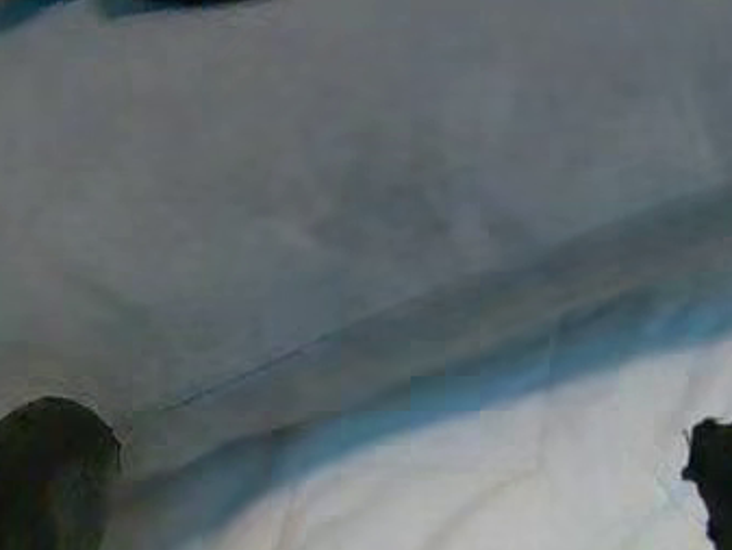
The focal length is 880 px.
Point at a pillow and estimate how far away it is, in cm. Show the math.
Location: (546, 77)
Endpoints: (238, 7), (391, 386)
Size in pixels = √((391 − 238)² + (386 − 7)²) = 409 px
Physical size ≈ 13.5 cm
Depth = focal length × physical size ÷ size in pixels = 880 × 13.5 ÷ 409 = 29.0 cm
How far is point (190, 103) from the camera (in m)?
0.272
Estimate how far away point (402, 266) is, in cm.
26.7
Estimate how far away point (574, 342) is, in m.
0.348
